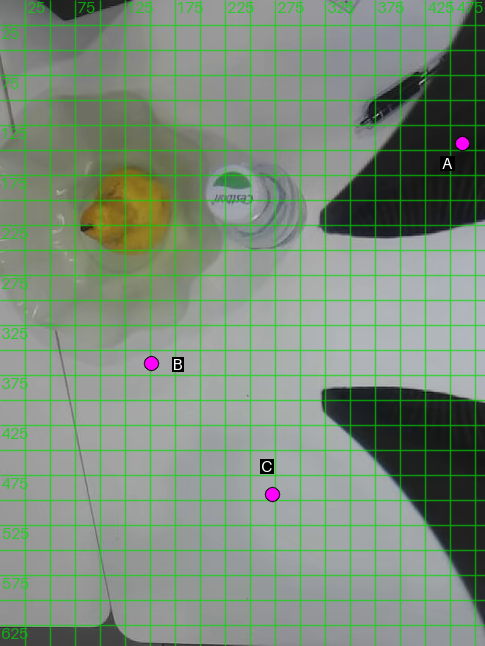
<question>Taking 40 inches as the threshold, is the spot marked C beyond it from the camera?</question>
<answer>no</answer>
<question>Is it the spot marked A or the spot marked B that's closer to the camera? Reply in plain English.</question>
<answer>In the depth comparison of the spot marked A and the spot marked B, the closer one is the spot marked A.</answer>
